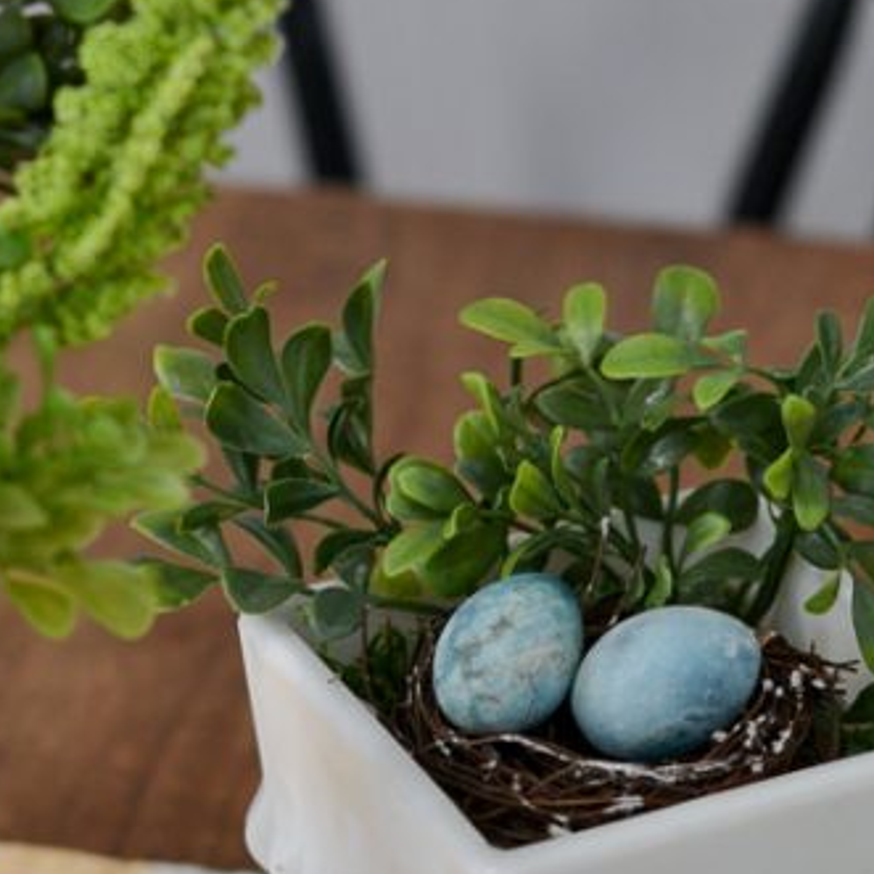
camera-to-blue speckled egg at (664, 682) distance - 93.0 centimeters
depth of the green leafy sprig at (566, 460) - 97.1 centimeters
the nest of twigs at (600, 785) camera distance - 92.9 centimeters
